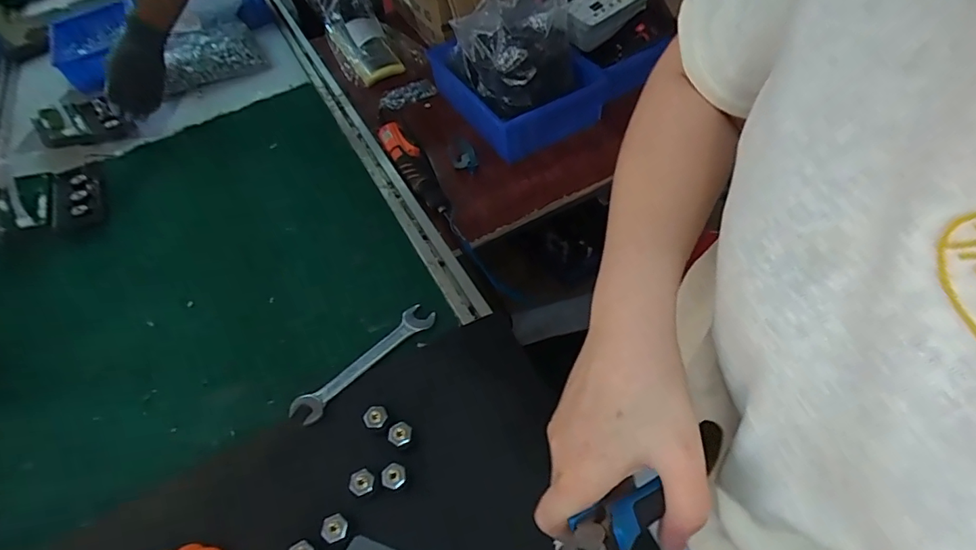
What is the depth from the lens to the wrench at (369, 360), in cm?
59.4
